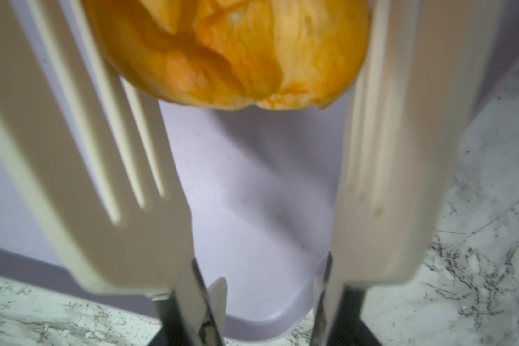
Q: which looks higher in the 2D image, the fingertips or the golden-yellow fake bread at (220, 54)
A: the golden-yellow fake bread at (220, 54)
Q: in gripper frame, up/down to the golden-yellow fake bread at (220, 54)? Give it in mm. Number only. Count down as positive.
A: -90
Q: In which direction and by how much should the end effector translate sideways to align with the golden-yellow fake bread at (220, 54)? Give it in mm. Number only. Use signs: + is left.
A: 10
